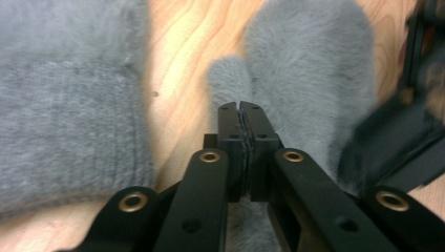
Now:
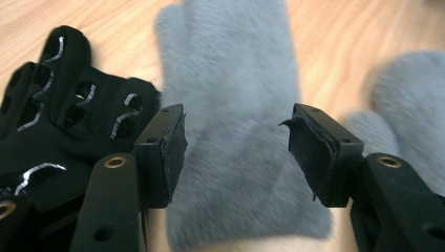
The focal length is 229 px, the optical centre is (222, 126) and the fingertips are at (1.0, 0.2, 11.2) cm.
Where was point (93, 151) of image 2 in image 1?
out of view
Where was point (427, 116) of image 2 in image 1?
[278, 50]
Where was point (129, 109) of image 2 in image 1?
out of view
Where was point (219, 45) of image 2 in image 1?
out of view
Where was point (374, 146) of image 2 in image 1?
[225, 90]
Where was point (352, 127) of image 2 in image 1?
[209, 72]
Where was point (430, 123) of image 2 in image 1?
[279, 57]
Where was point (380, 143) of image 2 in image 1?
[232, 86]
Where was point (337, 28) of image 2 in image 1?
out of view
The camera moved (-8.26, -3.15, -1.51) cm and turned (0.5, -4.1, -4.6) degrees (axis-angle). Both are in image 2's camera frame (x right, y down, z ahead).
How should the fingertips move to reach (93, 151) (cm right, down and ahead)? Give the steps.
In image 1: out of view, so can't triangulate
Estimated depth ≈ 12.6 cm
Right of the camera = (x - centre x) · depth / focal length = (93 - 222) · 12.6 / 229 = -7.1 cm
Down from the camera = (y - centre y) · depth / focal length = (151 - 126) · 12.6 / 229 = 1.4 cm
Offset = (right, down, depth) - fingertips = (-7.1, 1.4, 12.6) - (1.0, 0.2, 11.2) = (-8.1, 1.2, 1.4) cm
Would the fingertips close on that exact spot? no
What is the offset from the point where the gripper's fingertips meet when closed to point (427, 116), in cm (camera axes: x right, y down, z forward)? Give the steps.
In image 1: (278, 50)
Lens distortion: small
Without the rotation = (278, 50) rotated by (-0.5, 4.1, 4.6) degrees = (302, 56)
Disparity in x = 302 - 427 = -125 px
Pixels from centre = 302 - 222 = 80 px
Depth = (focal length · move right - pixels from centre · move ahead) / disparity = (229 · (-8.26) - 80 · (-1.51)) / (-125) = (-1891.54 - (-120.8)) / (-125) = -1770.74 / (-125) = 14.2 cm
Right of the camera ≈ 12.9 cm
Down from the camera ≈ -0.6 cm
Offset = (right, down, depth) - fingertips = (12.9, -0.6, 14.2) - (1.0, 0.2, 11.2) = (11.9, -0.8, 3.0) cm
Would the fingertips close on that exact spot? no
